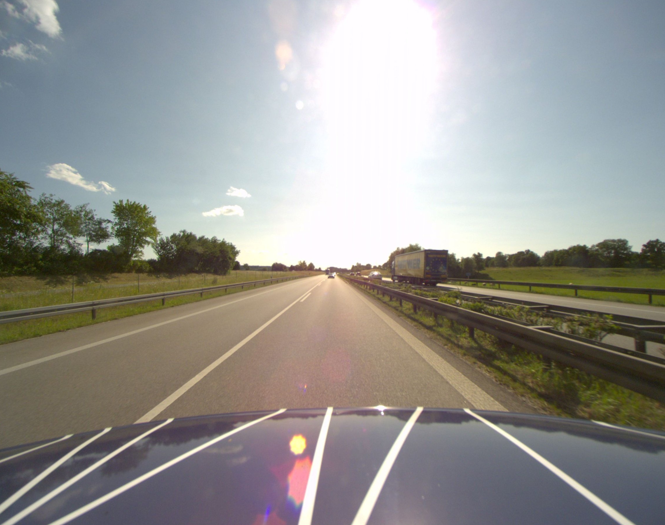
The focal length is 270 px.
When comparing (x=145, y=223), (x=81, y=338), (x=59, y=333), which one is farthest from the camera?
(x=145, y=223)

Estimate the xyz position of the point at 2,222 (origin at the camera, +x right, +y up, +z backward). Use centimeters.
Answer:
(-3235, 387, -2606)

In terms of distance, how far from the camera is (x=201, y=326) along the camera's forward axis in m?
8.62

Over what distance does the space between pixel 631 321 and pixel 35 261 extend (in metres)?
48.7

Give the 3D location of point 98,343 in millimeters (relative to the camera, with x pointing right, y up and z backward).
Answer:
(-6193, -2149, -6894)

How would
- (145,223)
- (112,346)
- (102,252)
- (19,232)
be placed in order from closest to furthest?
1. (112,346)
2. (19,232)
3. (102,252)
4. (145,223)

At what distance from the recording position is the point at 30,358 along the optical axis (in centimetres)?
570

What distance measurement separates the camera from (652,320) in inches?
366

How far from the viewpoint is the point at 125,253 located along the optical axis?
44.9 meters

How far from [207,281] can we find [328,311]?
1048 inches

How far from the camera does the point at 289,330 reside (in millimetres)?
7592

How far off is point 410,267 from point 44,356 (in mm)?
33113

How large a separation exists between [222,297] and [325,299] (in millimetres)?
8070

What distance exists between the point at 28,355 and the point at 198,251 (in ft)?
205

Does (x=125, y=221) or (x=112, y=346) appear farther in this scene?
(x=125, y=221)

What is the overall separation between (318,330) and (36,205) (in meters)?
40.1

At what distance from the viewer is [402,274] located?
3783 centimetres

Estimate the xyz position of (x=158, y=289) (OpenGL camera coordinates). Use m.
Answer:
(-15.73, -2.45, -23.78)

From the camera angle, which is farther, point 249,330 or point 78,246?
point 78,246

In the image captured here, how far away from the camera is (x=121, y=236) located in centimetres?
4220

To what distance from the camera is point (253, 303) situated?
14913 millimetres

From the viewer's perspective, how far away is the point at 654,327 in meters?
7.77

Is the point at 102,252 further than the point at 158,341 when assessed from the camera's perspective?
Yes
